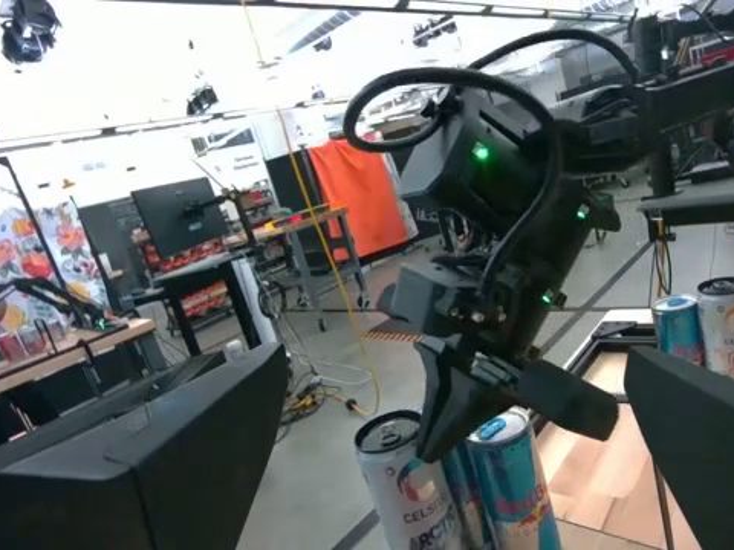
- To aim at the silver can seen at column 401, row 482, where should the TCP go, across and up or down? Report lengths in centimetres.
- Before approaching the silver can seen at column 401, row 482, the arm must first move 1.9 centimeters to the left and 19.6 centimeters down.
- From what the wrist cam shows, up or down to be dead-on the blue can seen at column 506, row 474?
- In the wrist camera image, pointing straight at the blue can seen at column 506, row 474 requires the gripper to move down.
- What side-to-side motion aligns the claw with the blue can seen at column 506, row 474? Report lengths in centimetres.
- The lateral shift required before the jaws line up with the blue can seen at column 506, row 474 is 5.7 centimeters to the right.
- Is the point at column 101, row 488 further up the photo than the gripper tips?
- No.
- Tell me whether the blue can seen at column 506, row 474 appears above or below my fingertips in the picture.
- In the picture, the blue can seen at column 506, row 474 is below the fingertips.
